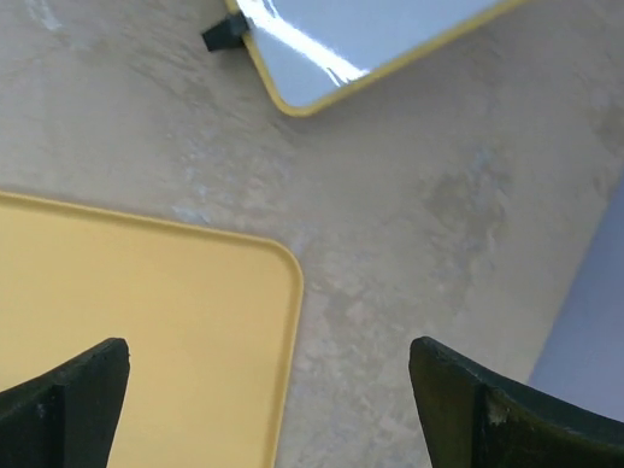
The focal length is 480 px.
- the yellow tray located at (3, 284) forward offset from the fingertips along the tool axis: 11.5 cm
- the yellow tray located at (3, 284) side relative to gripper (left/right): left
